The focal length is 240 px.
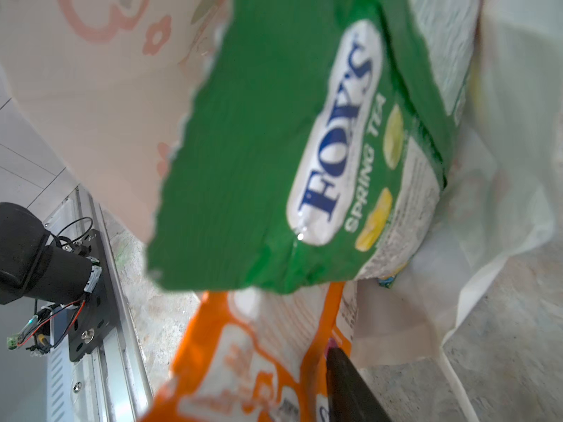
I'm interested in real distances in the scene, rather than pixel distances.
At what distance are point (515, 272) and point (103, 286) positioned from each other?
43.0 centimetres

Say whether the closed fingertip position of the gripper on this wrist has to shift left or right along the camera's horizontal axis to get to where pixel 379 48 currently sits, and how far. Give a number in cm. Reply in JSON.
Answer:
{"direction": "right", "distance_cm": 2.5}

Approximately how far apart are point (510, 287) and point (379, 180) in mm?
155

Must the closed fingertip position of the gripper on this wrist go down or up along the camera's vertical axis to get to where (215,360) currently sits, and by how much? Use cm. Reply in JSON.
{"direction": "up", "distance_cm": 2.8}

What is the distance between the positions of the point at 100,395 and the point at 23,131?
49.8cm

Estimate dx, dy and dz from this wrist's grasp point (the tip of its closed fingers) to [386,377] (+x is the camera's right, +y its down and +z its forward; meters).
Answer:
(0.073, 0.047, 0.061)

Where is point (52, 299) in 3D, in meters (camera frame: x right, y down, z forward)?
(-0.300, 0.109, 0.296)

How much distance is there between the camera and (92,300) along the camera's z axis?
0.31 meters

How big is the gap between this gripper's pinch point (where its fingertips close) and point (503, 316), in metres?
0.15

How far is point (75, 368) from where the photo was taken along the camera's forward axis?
27.1 centimetres

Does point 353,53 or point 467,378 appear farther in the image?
point 467,378

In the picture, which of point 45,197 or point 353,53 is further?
point 45,197

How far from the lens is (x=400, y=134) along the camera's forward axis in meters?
0.07

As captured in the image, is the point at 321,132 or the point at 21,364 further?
the point at 21,364

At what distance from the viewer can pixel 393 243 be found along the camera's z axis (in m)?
0.09

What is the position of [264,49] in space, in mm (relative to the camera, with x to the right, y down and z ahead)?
(-3, -27, 44)

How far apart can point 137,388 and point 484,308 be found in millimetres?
307

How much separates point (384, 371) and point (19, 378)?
1.574ft

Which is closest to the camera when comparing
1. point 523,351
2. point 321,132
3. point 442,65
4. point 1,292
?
point 321,132

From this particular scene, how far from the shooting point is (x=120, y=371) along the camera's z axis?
245 millimetres

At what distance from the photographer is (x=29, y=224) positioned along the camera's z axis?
26.5 cm

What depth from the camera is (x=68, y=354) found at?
28.8 cm

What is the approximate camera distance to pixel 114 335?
0.28m

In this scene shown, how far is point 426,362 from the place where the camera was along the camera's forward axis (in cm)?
14.8

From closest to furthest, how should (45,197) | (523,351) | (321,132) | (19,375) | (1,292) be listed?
(321,132) → (523,351) → (1,292) → (19,375) → (45,197)

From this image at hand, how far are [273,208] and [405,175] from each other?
0.05 metres

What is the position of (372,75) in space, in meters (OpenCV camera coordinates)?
(0.020, -0.028, 0.055)
